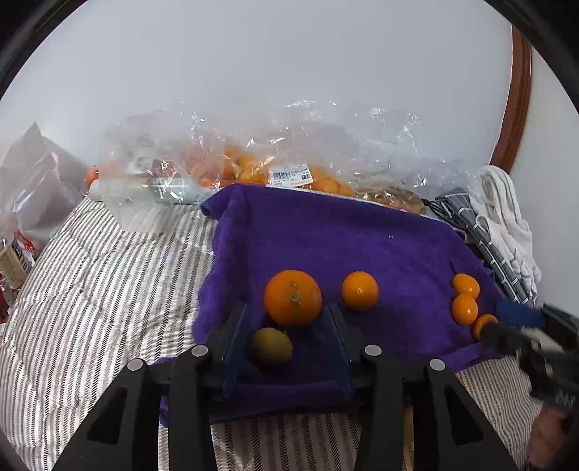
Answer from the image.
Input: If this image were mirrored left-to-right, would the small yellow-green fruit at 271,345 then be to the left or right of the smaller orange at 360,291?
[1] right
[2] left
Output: [1]
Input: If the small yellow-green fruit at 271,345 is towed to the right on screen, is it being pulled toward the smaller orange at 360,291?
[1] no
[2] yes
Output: [2]
